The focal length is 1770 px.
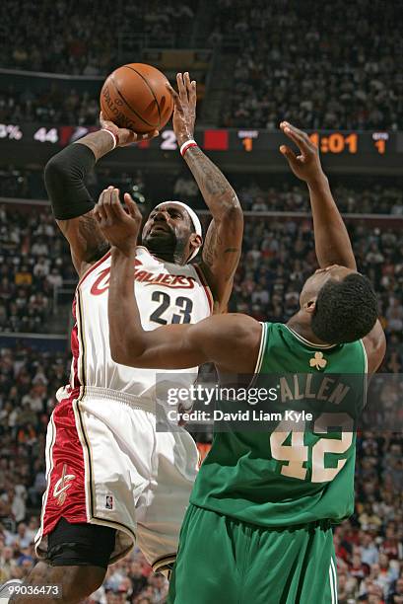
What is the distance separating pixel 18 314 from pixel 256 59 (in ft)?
40.1

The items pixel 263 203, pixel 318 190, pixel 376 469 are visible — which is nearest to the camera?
pixel 318 190

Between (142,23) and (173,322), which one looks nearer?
(173,322)

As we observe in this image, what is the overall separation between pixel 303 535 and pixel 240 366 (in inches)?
22.7

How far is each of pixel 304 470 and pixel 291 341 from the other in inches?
16.1

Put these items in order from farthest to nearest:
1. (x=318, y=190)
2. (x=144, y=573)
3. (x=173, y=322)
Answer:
(x=144, y=573) > (x=173, y=322) > (x=318, y=190)

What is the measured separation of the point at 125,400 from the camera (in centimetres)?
765

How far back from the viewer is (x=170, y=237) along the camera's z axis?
28.7ft

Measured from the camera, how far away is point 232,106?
41656mm

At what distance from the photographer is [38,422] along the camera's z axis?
94.9ft

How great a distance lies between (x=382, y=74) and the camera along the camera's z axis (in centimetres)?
4209

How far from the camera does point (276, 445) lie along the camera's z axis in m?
5.59

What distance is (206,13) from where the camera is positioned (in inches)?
1813

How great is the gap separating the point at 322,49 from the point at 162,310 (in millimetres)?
36477

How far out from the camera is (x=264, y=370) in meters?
5.54

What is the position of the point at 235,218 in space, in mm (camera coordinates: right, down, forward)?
(156, -377, 8000)

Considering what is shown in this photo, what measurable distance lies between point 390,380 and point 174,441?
24620 mm

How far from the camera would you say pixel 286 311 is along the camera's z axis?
111 ft

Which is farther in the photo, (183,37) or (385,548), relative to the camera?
(183,37)

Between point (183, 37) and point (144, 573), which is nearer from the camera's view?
point (144, 573)

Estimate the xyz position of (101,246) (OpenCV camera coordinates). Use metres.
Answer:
(-0.48, -0.27, 8.52)

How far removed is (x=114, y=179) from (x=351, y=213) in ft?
18.2

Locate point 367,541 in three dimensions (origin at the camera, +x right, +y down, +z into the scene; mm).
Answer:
(2049, 2957, 21859)
